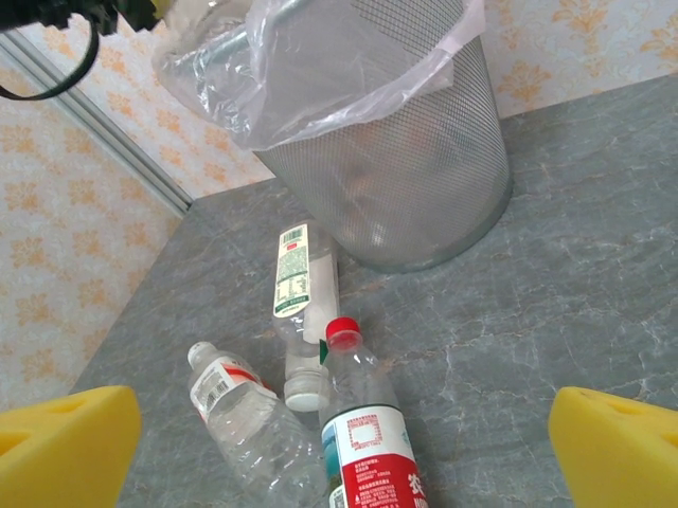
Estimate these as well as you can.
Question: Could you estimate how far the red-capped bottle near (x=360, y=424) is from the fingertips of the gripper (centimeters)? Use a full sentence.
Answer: The straight-line distance between the gripper tips and the red-capped bottle near (x=360, y=424) is 21.9 cm.

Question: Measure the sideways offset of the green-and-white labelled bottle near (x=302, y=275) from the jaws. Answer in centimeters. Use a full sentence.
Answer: Lining my fingers up with the green-and-white labelled bottle near (x=302, y=275) takes a sideways move of 4.2 cm to the left.

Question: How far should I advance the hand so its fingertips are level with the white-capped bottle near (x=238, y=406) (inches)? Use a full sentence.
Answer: The axial distance from the jaws to the white-capped bottle near (x=238, y=406) is 7.7 in.

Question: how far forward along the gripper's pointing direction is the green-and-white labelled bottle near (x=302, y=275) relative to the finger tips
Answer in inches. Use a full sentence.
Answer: Projected onto the approach axis, the distance from the fingertips to the green-and-white labelled bottle near (x=302, y=275) comes to 11.8 in.

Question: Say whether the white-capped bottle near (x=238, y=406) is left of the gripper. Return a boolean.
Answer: True

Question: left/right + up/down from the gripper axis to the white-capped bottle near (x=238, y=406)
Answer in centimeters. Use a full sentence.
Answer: The alignment correction needed for the white-capped bottle near (x=238, y=406) in the gripper's own frame is 9.2 cm to the left and 20.9 cm down.

